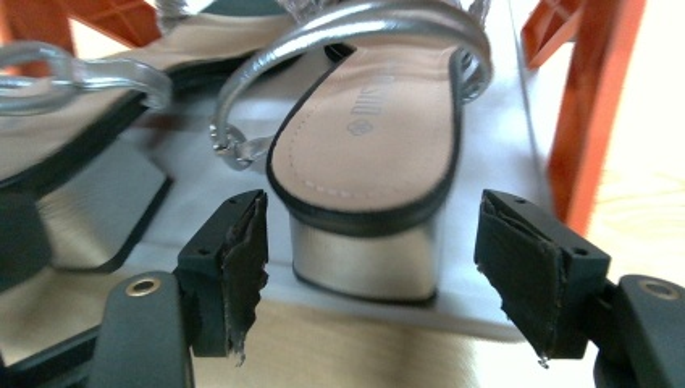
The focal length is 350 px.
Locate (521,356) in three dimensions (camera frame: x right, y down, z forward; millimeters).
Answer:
(60, 54, 115)

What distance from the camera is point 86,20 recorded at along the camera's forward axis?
7.34 inches

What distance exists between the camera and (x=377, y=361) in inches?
4.70

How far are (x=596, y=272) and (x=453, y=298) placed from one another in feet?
0.187

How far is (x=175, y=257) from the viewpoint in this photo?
141 millimetres

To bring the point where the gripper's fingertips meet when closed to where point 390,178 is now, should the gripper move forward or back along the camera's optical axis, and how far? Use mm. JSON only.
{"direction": "back", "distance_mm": 27}

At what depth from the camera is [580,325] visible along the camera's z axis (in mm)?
70

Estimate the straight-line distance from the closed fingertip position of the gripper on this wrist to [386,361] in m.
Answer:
0.049

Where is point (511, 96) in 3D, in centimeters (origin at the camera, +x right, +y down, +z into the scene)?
(8.6, -5.0, 17.6)

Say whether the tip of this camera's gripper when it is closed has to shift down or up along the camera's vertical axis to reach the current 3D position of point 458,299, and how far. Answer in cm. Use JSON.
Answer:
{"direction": "down", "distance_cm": 2.7}

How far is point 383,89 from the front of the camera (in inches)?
4.40

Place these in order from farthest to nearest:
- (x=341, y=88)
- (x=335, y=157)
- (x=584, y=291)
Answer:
(x=341, y=88) → (x=335, y=157) → (x=584, y=291)

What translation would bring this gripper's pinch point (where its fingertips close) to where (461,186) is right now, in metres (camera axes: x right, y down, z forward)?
(0.041, -0.011, 0.035)

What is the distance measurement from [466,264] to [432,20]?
0.267 feet

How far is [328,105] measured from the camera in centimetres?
10.7

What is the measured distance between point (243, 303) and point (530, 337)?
6.5cm

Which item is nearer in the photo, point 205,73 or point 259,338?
point 259,338

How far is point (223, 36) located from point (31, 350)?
0.182 m

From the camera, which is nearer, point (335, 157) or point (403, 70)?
point (335, 157)

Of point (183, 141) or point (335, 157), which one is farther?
point (183, 141)

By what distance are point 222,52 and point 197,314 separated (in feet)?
0.560

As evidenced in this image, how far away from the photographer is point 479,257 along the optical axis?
0.110 m

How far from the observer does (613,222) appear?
0.140 metres

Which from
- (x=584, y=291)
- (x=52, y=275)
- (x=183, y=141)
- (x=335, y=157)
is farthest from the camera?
(x=183, y=141)

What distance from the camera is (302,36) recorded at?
98 mm

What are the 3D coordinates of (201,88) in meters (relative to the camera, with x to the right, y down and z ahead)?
(-0.084, -0.064, 0.210)
